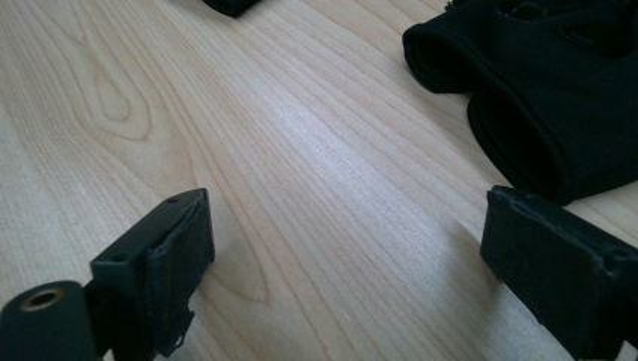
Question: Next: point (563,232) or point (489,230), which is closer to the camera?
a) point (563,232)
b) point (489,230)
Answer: a

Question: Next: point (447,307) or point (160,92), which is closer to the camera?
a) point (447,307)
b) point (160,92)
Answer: a

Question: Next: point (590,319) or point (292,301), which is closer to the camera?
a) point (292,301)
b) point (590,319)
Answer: b

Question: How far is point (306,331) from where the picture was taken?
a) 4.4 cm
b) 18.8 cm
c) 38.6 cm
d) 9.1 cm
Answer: d

